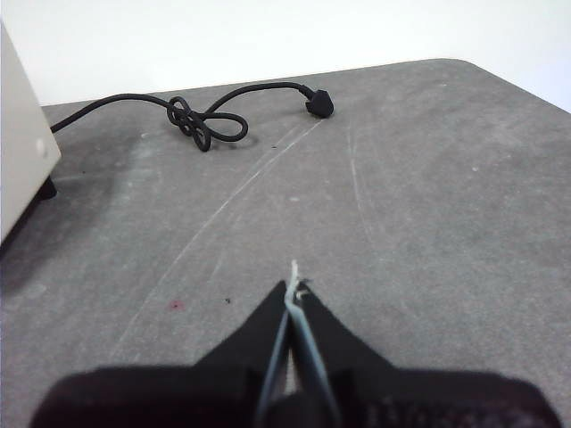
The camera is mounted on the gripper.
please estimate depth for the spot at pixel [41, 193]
41.1 centimetres

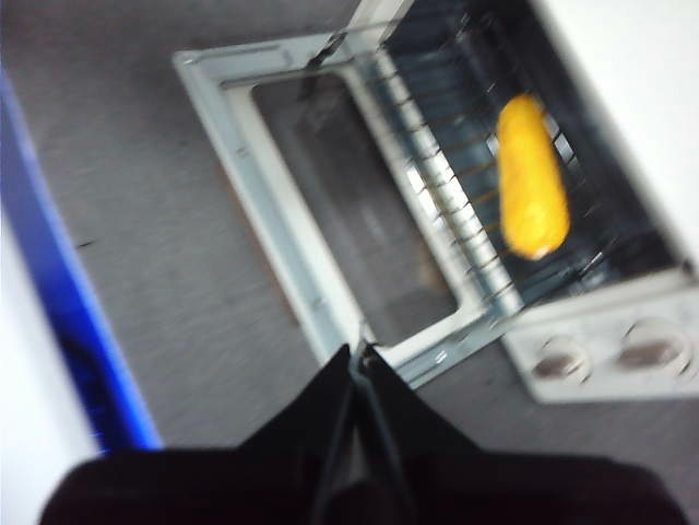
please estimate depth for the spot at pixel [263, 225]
33.6 centimetres

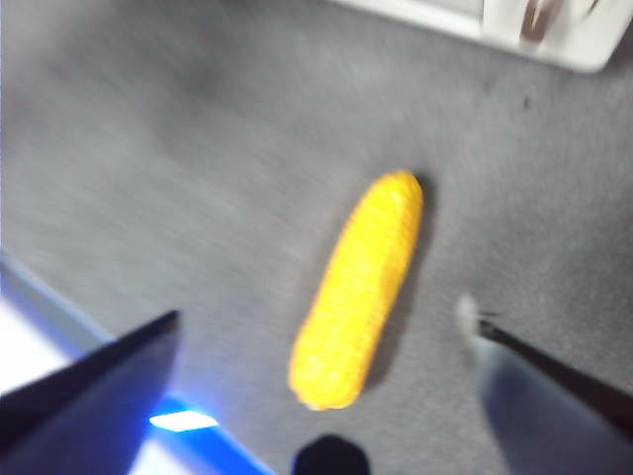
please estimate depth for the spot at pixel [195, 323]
28.5 centimetres

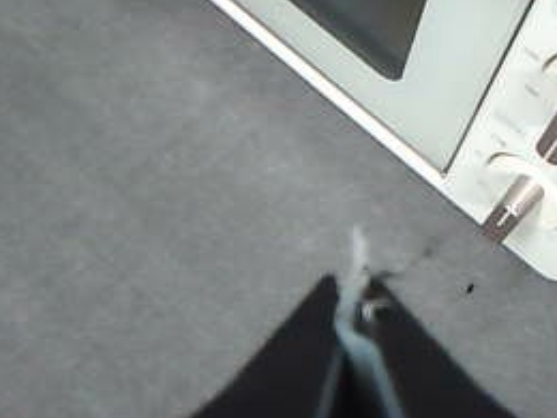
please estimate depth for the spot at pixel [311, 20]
39.6 centimetres

